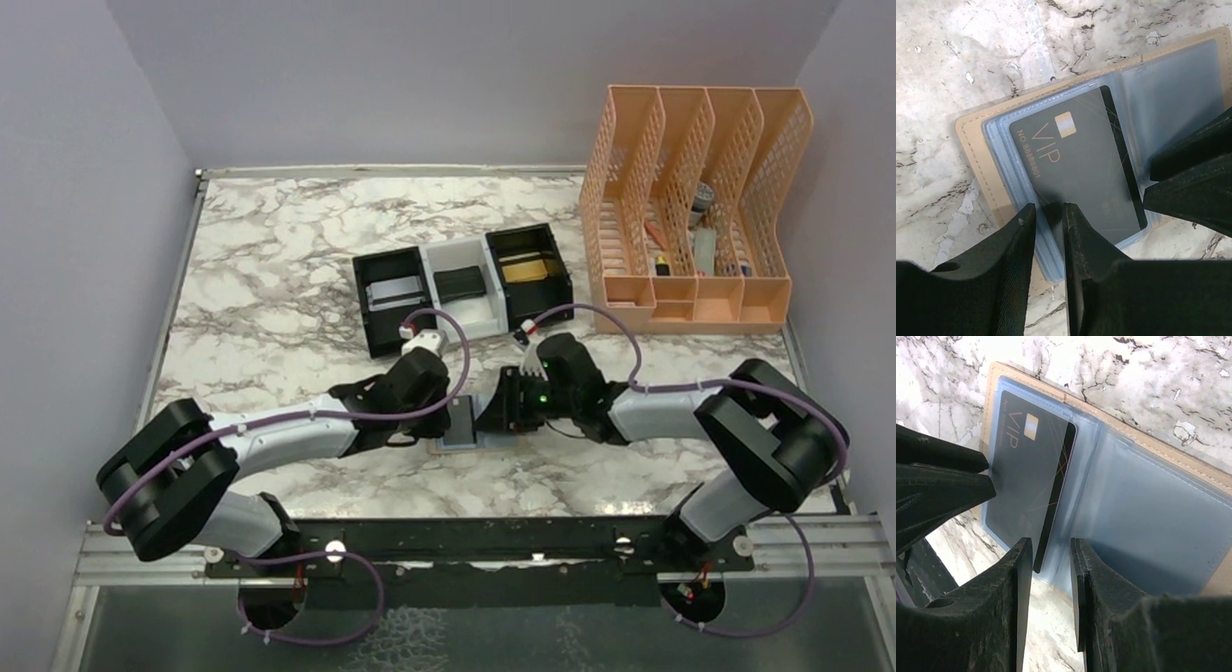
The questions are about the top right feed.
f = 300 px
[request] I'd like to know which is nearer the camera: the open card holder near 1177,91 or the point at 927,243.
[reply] The point at 927,243 is the nearer one.
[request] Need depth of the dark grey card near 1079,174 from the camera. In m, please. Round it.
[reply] Maybe 0.16 m.
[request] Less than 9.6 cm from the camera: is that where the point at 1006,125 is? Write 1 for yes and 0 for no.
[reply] 0
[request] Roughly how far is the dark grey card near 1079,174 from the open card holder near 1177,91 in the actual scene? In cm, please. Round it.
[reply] I get 8 cm.
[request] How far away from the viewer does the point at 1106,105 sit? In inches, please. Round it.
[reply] Depth: 6 in.
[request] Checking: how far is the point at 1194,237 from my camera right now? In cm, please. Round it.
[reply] The depth is 21 cm.
